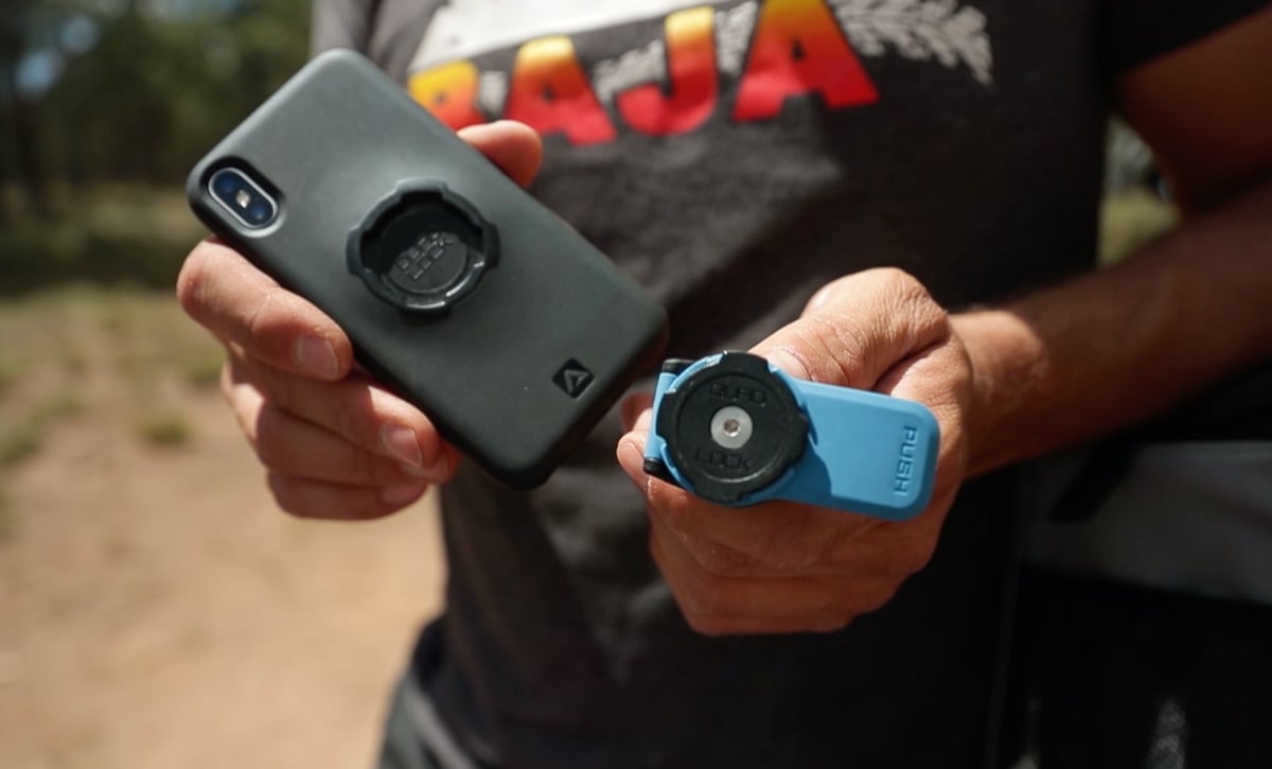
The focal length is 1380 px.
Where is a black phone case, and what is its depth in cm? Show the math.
Pixel: (492, 326)
Edge pixels: (255, 112), (603, 411)
Apparent span = sqrt((603 - 255)**2 + (411 - 112)**2) = 459 px
Physical span ~ 14.0 cm
Distance = focal length * physical span / apparent span = 1380 * 14.0 / 459 = 42.1 cm
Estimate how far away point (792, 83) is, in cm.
45.9
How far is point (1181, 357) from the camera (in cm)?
45.6
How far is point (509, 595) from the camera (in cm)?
51.7
